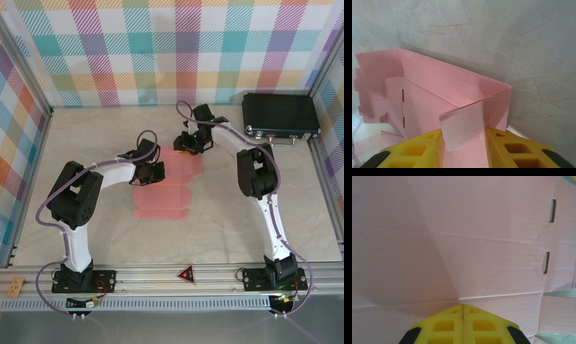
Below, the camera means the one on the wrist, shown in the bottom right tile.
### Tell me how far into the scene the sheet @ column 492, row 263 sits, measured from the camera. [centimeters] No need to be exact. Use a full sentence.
In this image, the depth of the sheet @ column 492, row 263 is roughly 10 centimeters.

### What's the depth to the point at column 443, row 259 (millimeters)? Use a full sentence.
The range from the camera to the point at column 443, row 259 is 87 millimeters.

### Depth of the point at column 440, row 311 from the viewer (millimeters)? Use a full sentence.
The depth of the point at column 440, row 311 is 91 millimeters.

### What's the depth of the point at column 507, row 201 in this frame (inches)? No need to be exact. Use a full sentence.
The point at column 507, row 201 sits 4 inches from the camera.

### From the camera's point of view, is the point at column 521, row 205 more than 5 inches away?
No

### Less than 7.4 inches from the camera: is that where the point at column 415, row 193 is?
Yes

